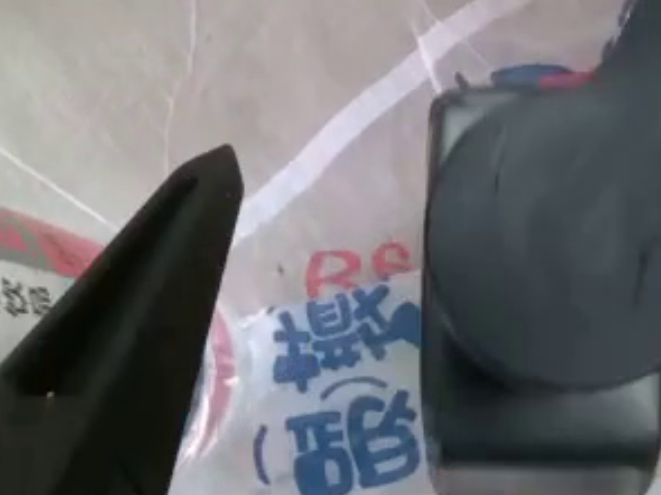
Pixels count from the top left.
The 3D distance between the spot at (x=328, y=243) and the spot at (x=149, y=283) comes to 5 in.
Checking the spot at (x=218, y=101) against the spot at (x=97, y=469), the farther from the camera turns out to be the spot at (x=218, y=101).
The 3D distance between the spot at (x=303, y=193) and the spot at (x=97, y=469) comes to 5 in.
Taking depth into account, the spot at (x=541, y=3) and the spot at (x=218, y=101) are 4 in apart.
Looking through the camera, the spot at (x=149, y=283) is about 4 in away.
